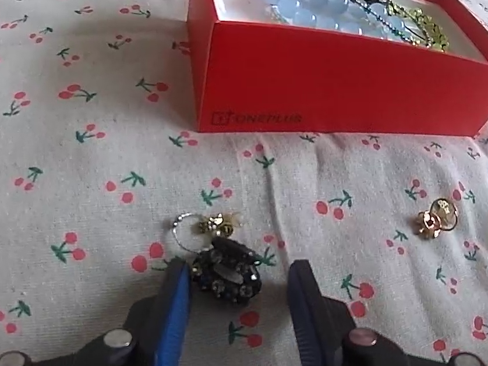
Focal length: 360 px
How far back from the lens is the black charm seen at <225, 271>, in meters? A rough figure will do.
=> 0.12m.
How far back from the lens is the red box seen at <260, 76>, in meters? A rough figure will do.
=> 0.13m.
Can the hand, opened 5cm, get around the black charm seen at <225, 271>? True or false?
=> True.
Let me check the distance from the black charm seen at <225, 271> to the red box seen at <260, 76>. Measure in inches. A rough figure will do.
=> 3in.
